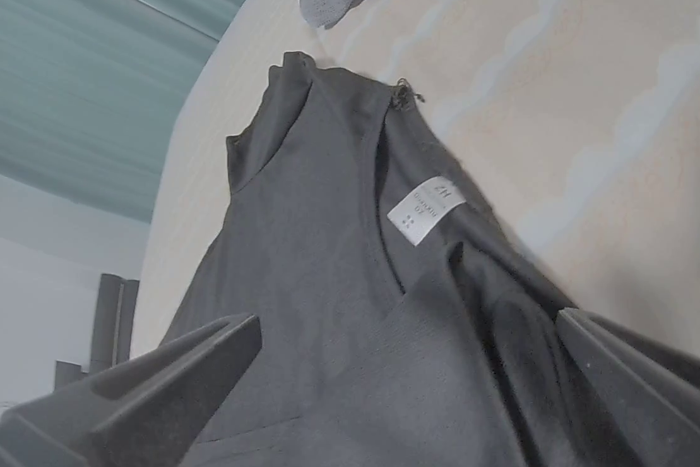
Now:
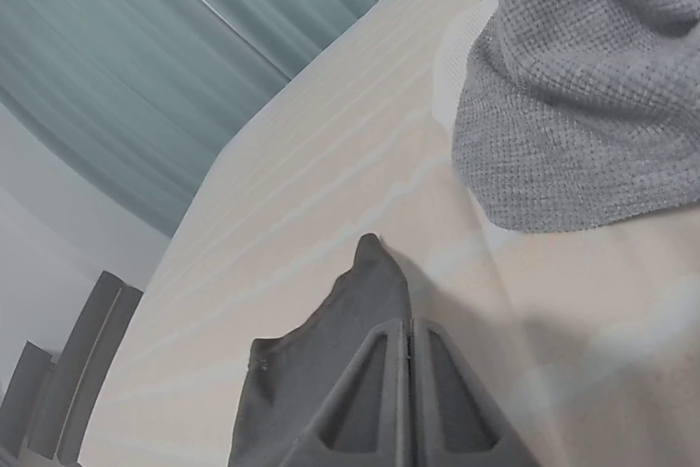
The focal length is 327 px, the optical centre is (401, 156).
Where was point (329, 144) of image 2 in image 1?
[256, 52]
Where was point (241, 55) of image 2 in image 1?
[171, 33]
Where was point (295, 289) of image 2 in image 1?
[250, 120]
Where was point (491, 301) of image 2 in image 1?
[320, 55]
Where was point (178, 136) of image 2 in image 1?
[133, 126]
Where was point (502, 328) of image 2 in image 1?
[323, 60]
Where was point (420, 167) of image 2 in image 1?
[298, 30]
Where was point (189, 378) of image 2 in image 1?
[200, 223]
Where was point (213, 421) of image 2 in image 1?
[218, 217]
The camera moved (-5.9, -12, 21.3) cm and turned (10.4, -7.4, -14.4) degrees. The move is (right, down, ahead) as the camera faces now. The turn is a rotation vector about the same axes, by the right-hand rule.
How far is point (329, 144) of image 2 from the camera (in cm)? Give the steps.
Same point in image 1: (256, 52)
Lens distortion: too large to triangulate
Depth by eye ~ 39.2 cm
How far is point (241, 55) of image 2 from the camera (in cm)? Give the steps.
Same point in image 1: (171, 33)
Lens distortion: too large to triangulate
Depth by eye ~ 140.3 cm
